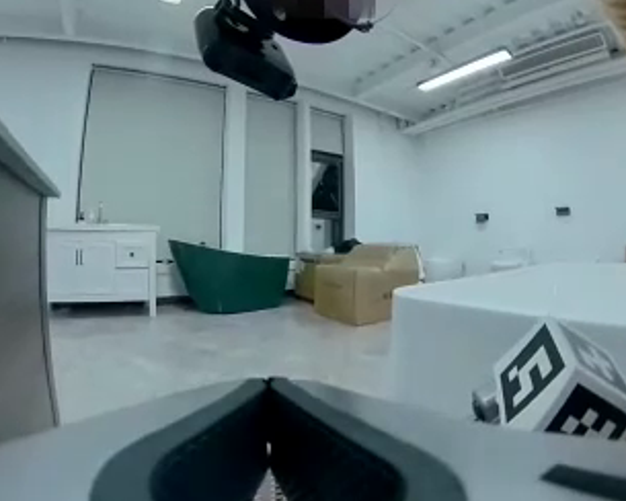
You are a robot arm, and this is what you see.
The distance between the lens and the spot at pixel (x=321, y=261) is 10 ft.
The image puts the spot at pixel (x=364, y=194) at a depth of 15 ft.
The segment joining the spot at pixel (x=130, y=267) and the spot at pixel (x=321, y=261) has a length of 6 ft.
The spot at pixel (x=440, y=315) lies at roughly 2 ft from the camera.
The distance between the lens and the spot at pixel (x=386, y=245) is 10 ft.
